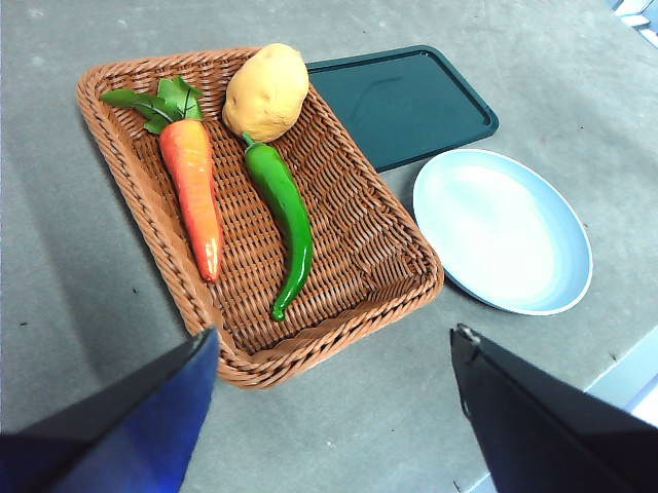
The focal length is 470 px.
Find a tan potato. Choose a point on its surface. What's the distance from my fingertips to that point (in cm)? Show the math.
Where the fingertips would meet: pixel (340, 359), depth ≈ 12.3 cm
Tan potato: pixel (267, 92), depth ≈ 39.9 cm
Forward = object depth − fingertip depth = 39.9 − 12.3 = 27.6 cm
Right of the fingertips ≈ -6.0 cm
Down from the fingertips ≈ -16.1 cm
Straight-line distance = √(forward² + right² + down²) = √(27.6² + (-6.0)² + (-16.1)²) = 32.5 cm
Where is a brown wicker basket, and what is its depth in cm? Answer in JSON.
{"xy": [144, 212], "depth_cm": 32.2}
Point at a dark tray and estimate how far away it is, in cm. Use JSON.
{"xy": [406, 100], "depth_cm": 57.0}
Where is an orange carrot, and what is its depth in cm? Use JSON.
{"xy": [192, 192], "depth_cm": 36.5}
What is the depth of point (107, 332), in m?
0.34
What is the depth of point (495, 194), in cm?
52.1
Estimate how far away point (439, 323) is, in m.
0.42
